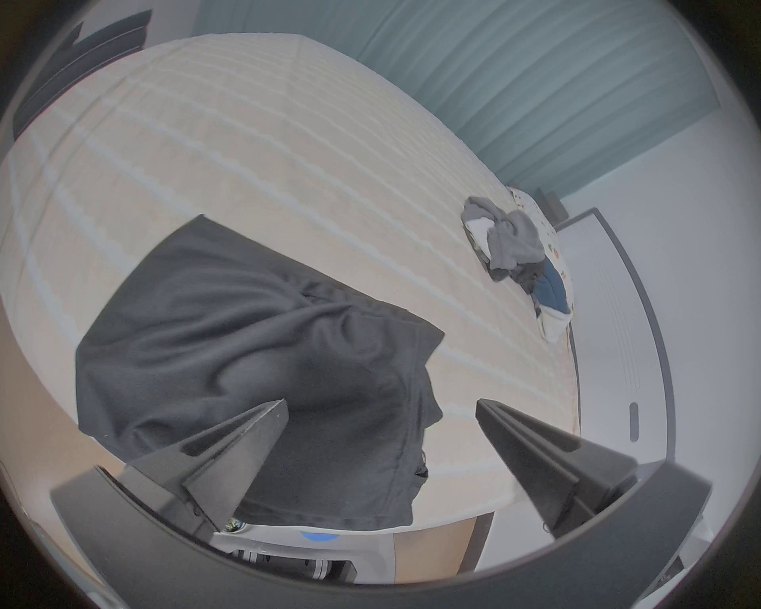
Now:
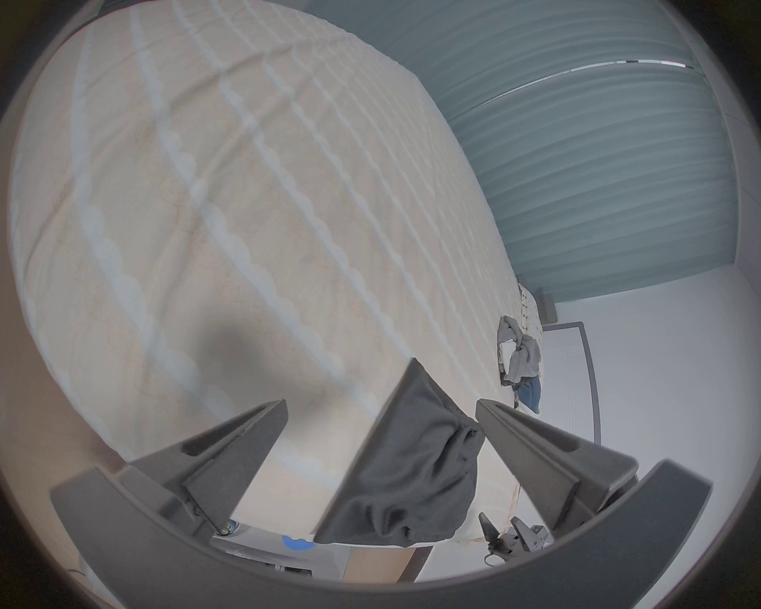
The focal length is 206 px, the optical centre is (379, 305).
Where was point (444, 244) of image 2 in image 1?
[298, 122]
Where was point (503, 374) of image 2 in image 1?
[486, 261]
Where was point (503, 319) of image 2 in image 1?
[468, 201]
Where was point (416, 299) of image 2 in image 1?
[221, 164]
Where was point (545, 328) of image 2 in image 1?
[556, 227]
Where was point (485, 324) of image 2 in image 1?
[421, 198]
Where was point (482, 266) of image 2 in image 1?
[406, 147]
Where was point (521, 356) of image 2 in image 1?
[501, 229]
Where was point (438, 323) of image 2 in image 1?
[271, 181]
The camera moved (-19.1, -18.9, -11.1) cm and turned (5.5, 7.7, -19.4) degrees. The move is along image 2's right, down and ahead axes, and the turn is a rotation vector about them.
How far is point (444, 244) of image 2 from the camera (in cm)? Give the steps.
Same point in image 1: (298, 122)
Lens distortion: too large to triangulate
Estimated depth: about 38.0 cm
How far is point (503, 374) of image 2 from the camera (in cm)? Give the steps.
Same point in image 1: (486, 261)
Lens distortion: too large to triangulate
Estimated depth: about 56.3 cm
